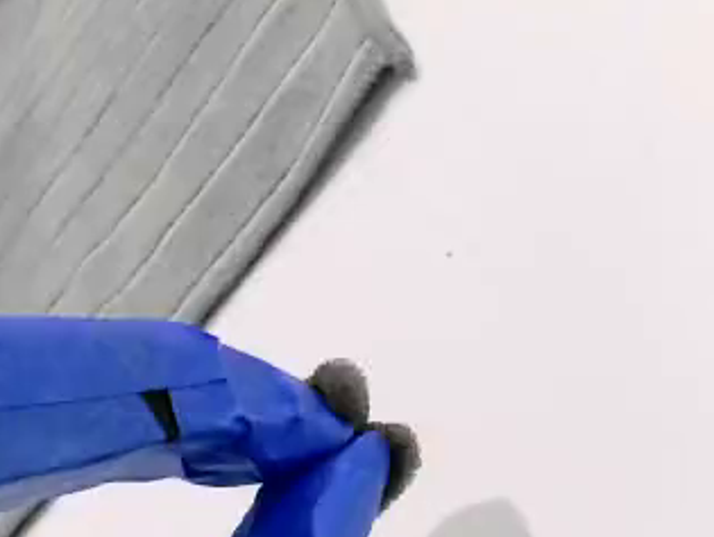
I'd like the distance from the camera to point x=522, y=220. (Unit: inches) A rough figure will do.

7 in

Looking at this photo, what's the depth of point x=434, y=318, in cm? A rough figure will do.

19 cm

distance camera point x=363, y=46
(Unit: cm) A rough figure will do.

25 cm

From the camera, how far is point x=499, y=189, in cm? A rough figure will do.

19 cm

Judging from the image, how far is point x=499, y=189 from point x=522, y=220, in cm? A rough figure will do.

1 cm

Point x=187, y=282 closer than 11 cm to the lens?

no

